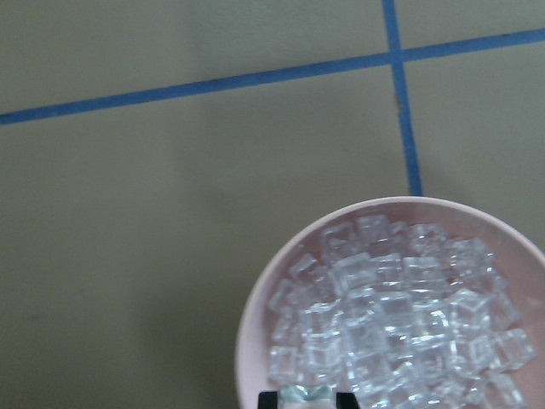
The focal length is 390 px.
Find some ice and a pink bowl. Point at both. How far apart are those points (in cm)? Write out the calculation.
Ice: at (513, 349), depth ≈ 25.9 cm
Pink bowl: at (519, 260), depth ≈ 23.6 cm
Difference in the image plane ≈ 6.3 cm
Depth difference = 25.9 − 23.6 = 2.3 cm
Distance = √(difference in the image plane² + depth difference²) = √(6.3² + 2.3²) = 6.7 cm
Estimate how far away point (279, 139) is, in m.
0.328
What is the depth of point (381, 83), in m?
0.323
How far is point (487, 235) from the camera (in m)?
0.243
